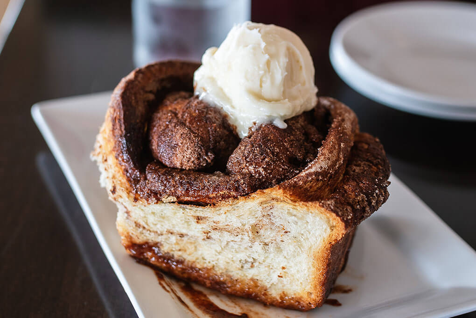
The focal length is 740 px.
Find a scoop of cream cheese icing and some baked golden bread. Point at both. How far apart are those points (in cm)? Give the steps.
Scoop of cream cheese icing: at (257, 76), depth: about 30.0 cm
Baked golden bread: at (236, 194), depth: about 28.9 cm
Gap in the image plane: about 4.8 cm
Depth gap = 30.0 - 28.9 = 1.1 cm
Straight-line distance = sqrt(gap in the image plane^2 + depth gap^2) = sqrt(4.8^2 + 1.1^2) = 4.9 cm
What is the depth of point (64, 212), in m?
0.36
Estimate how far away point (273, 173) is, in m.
0.29
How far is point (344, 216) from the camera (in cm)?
28.0
